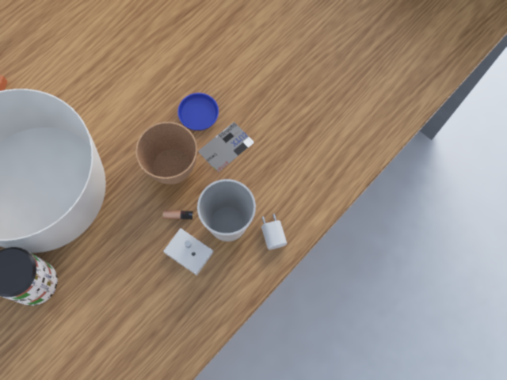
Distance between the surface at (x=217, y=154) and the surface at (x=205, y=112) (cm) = 8
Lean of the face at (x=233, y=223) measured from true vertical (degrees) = 90
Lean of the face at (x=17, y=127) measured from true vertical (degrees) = 5
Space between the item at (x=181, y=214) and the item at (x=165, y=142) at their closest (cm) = 4
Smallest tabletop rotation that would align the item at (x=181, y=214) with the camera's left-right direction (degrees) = 2
